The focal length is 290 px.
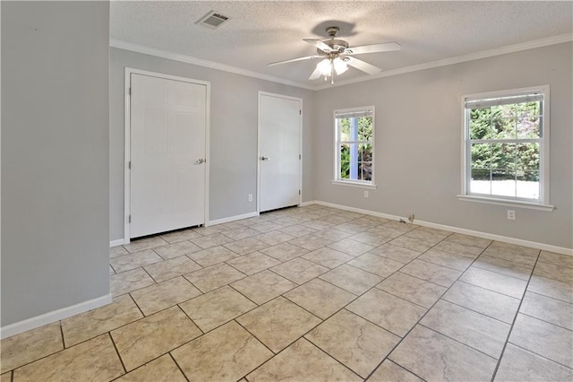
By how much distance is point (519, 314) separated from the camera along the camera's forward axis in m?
2.07

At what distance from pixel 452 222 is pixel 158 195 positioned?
162 inches

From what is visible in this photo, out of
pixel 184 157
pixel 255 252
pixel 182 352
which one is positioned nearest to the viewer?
pixel 182 352

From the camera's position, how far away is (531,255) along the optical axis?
10.6 feet

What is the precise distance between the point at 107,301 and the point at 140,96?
98.1 inches

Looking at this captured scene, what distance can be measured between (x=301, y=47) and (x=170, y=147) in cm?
213

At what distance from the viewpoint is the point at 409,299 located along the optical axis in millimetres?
2266

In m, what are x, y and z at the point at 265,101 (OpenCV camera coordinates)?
(-0.37, -1.55, 5.00)

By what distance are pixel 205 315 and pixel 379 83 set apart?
4.38 metres

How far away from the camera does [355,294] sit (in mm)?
2340

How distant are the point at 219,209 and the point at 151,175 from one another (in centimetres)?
115

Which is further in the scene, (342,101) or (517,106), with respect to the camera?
(342,101)

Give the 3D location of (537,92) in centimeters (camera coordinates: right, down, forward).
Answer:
(291, -114, 333)

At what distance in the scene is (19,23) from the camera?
5.75 feet

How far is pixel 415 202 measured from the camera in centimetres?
450

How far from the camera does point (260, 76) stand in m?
4.82

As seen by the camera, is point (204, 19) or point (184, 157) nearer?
point (204, 19)

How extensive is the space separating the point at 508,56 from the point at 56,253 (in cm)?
498

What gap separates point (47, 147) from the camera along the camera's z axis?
1.88 m

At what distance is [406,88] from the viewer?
4.46 metres

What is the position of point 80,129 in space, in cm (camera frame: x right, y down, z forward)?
(-143, -43, 199)

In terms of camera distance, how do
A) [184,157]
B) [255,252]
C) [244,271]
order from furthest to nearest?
[184,157] > [255,252] > [244,271]

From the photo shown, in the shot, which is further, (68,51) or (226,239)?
(226,239)
